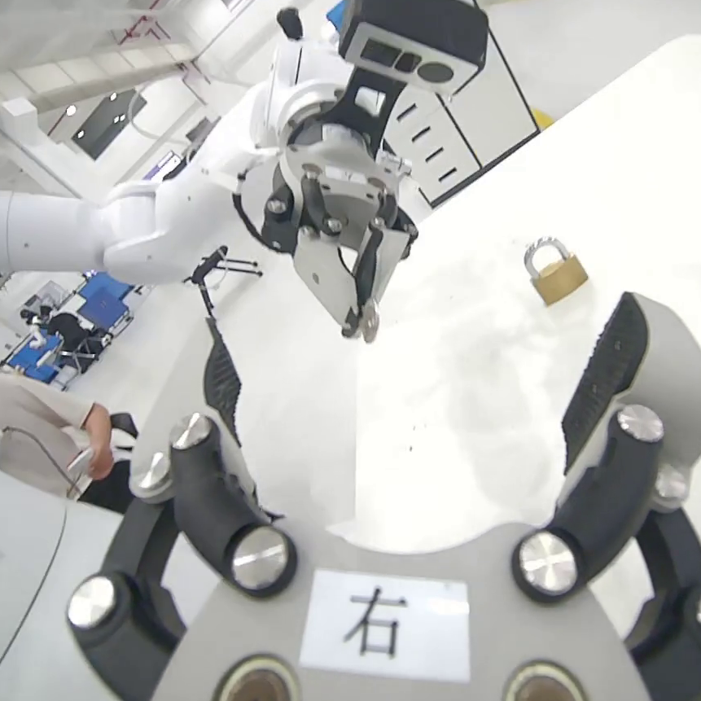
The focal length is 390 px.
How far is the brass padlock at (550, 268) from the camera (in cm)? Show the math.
True size ≈ 4.3 cm
Endpoints: (531, 282), (574, 253)
Size in the image = √((574 - 531)² + (282 - 253)²) = 52 px
Depth = focal length · true size / size in the image = 390 · 4.3 / 52 = 32.2 cm
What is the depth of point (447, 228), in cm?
57.6
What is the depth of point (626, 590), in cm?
18.6
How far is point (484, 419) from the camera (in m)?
0.315
